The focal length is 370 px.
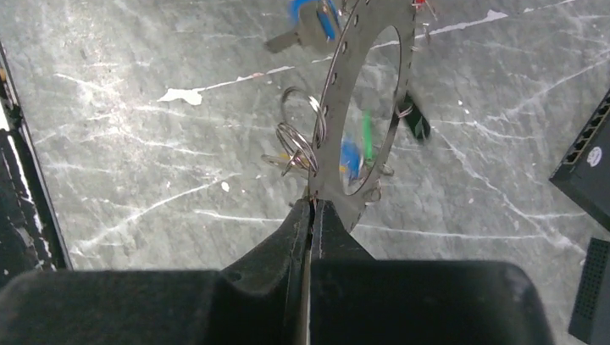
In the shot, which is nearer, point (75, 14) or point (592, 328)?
point (75, 14)

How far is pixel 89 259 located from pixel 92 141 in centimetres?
9.6

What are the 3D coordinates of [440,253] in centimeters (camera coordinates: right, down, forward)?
(12.8, 7.6, 33.8)

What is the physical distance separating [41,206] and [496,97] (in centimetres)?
40.6

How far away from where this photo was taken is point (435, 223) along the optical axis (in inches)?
13.25

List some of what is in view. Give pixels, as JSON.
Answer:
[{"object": "keyring", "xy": [363, 45]}]

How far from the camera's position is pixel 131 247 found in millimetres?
314

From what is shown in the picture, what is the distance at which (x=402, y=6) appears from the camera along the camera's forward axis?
0.532ft

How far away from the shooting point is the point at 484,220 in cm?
34.1

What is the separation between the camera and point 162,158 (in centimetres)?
31.3

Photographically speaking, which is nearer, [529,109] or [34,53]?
[34,53]

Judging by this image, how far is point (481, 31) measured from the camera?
13.13 inches

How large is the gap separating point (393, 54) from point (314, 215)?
24.8 centimetres

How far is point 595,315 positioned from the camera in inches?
12.95

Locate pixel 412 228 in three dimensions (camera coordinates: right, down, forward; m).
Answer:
(0.099, 0.051, 0.335)

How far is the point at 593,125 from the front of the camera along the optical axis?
1.118ft
